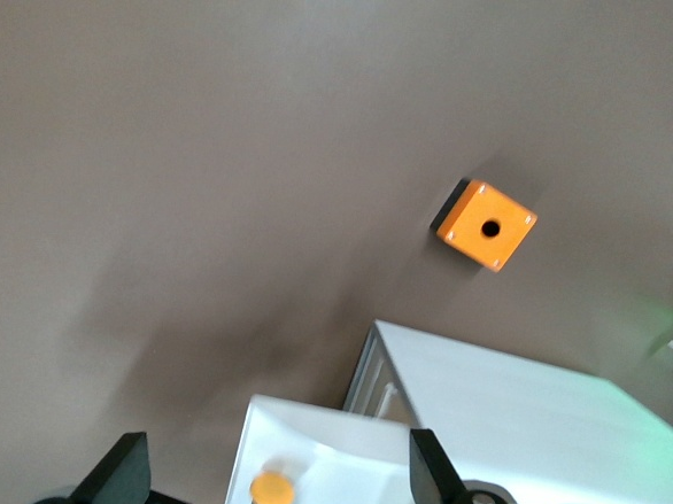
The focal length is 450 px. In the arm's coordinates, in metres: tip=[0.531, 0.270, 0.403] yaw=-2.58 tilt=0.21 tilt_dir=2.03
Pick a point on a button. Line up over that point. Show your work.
Button: pixel (272, 493)
Spot straight below the gripper: (303, 219)
Offset right in the image ≈ -0.023 m
Offset up in the image ≈ -0.181 m
Image right, in the arm's axes = (cos(yaw), sin(yaw)) = (cos(-2.58), sin(-2.58)) = (-0.846, -0.533)
Image up, in the arm's axes = (-sin(yaw), cos(yaw)) = (0.533, -0.846)
Move = offset right × image right + offset up × image up = -0.023 × (-0.846, -0.533) + (-0.181) × (0.533, -0.846) = (-0.077, 0.165) m
Goal = tip + move = (0.531, 0.270) + (-0.077, 0.165) = (0.454, 0.435) m
Length of the move = √((-0.077)² + 0.165²) = 0.182 m
Lined up before moving (within 0.02 m)? 0.182 ≥ 0.02, so no
